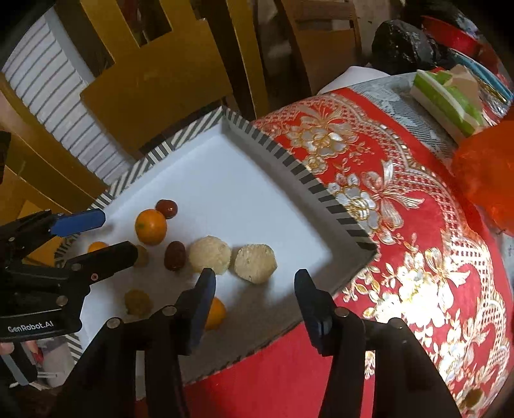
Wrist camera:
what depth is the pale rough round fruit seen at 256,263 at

Approx. 14.5 cm

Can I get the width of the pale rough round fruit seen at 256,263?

Approx. 3.1 cm

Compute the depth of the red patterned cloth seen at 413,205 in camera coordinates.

Approx. 15.7 cm

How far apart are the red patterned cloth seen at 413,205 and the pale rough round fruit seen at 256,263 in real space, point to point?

Approx. 17.4 cm

